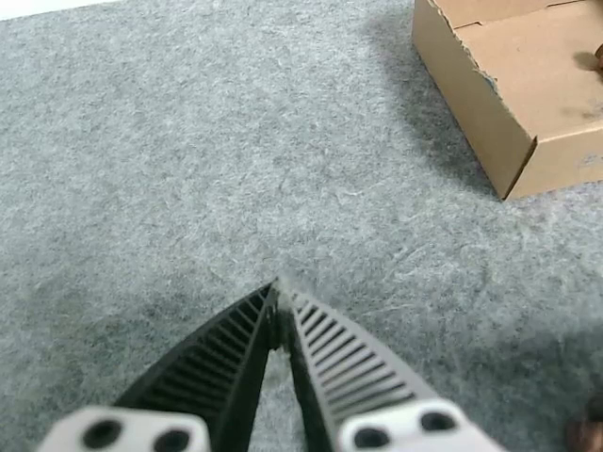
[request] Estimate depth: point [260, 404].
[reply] 19.3 centimeters
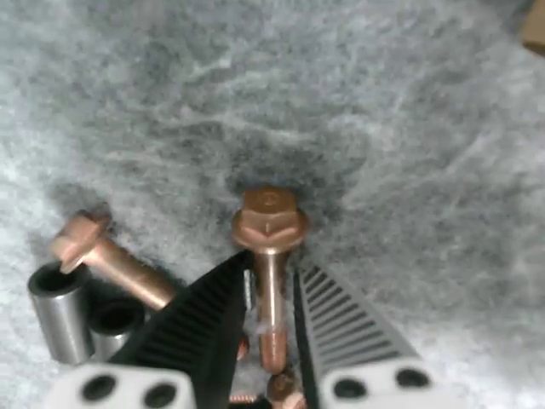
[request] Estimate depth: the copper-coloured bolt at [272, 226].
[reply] 9.2 centimeters
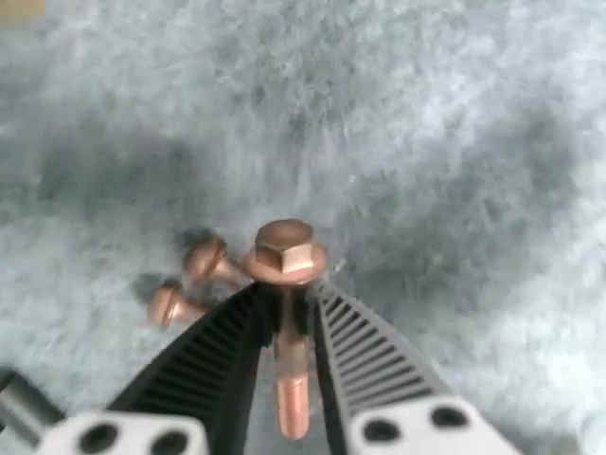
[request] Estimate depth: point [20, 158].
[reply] 16.1 centimeters
